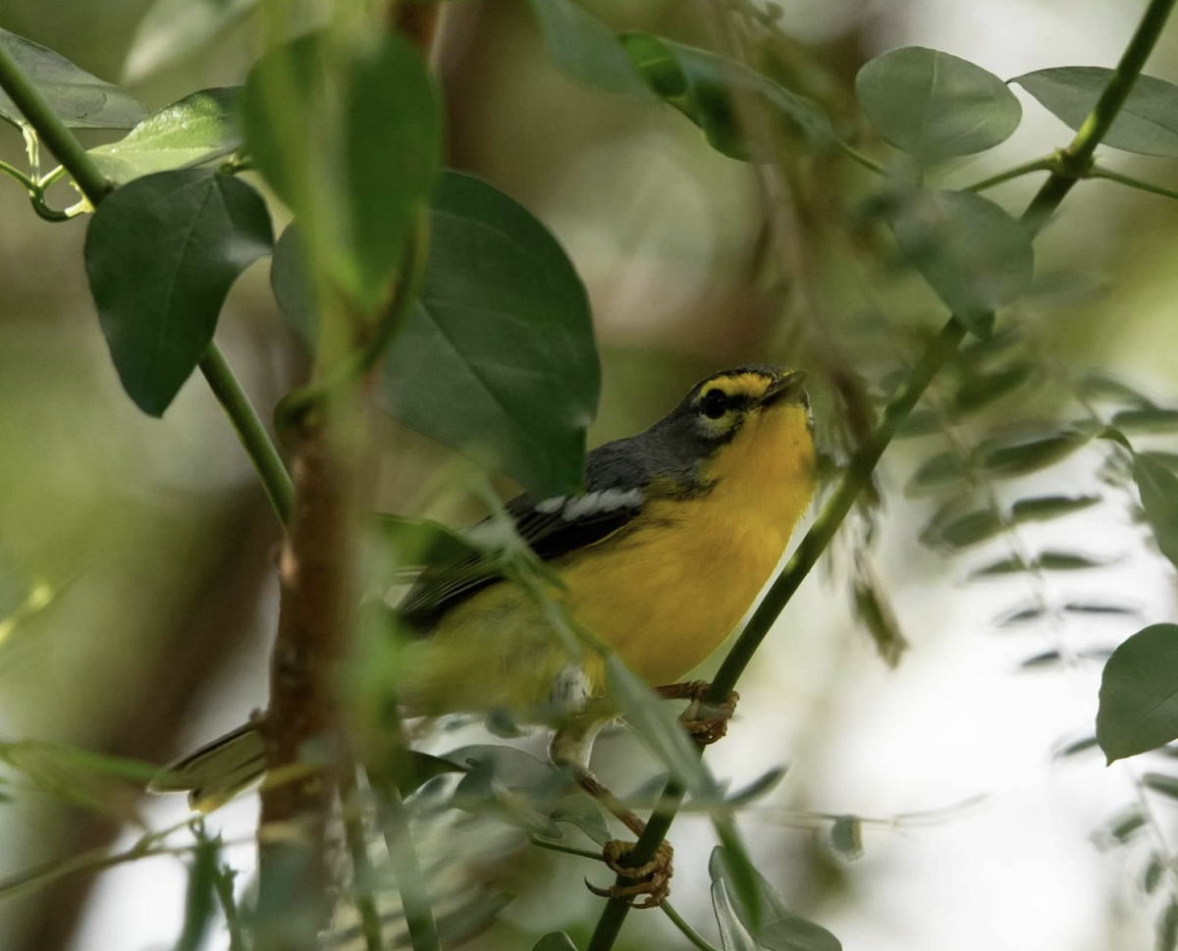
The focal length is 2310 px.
the green leaf at column 499, row 342 z distance from camera ... 25.8 cm
